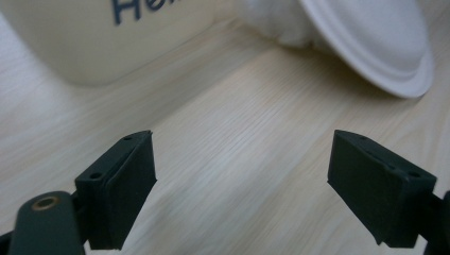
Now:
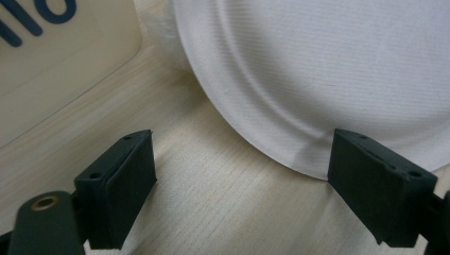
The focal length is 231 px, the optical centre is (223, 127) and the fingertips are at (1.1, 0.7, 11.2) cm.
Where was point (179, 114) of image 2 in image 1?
[242, 61]
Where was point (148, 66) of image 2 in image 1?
[222, 31]
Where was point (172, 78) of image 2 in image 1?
[240, 38]
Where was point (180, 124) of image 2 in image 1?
[240, 69]
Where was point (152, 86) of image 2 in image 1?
[224, 44]
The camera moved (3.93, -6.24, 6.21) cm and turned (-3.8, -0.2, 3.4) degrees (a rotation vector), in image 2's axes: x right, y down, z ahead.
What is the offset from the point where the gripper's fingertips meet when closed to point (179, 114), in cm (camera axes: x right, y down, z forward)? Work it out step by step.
In image 1: (242, 61)
Lens distortion: small
Corrected for the turn = (242, 61) rotated by (3.8, 0.2, -3.4) degrees = (239, 43)
Shift in y = 43 - 114 = -71 px
Pixels from centre = 43 - 127 = -84 px
Depth = (focal length * move down - pixels from centre * move ahead) / shift = (231 * (-6.24) - (-84) * 6.21) / (-71) = (-1441.44 - (-521.64)) / (-71) = -919.8 / (-71) = 13.0 cm
Right of the camera = (x - centre x) * depth / focal length = (179 - 223) * 13.0 / 231 = -2.5 cm
Down from the camera = (y - centre y) * depth / focal length = (114 - 127) * 13.0 / 231 = -0.7 cm
Offset = (right, down, depth) - fingertips = (-2.5, -0.7, 13.0) - (1.1, 0.7, 11.2) = (-3.6, -1.4, 1.8) cm
Between the fingers? no
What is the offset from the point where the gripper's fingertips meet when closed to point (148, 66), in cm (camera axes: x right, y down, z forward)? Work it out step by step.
In image 1: (222, 31)
Lens distortion: small
Corrected for the turn = (222, 31) rotated by (3.8, 0.2, -3.4) degrees = (216, 13)
Shift in x = 216 - 148 = 68 px
Pixels from centre = 216 - 223 = -7 px
Depth = (focal length * move right - pixels from centre * move ahead) / shift = (231 * 3.93 - (-7) * 6.21) / 68 = (907.83 - (-43.47)) / 68 = 951.3 / 68 = 14.0 cm
Right of the camera = (x - centre x) * depth / focal length = (148 - 223) * 14.0 / 231 = -4.5 cm
Down from the camera = (y - centre y) * depth / focal length = (66 - 127) * 14.0 / 231 = -3.7 cm
Offset = (right, down, depth) - fingertips = (-4.5, -3.7, 14.0) - (1.1, 0.7, 11.2) = (-5.6, -4.4, 2.8) cm
Between the fingers? no
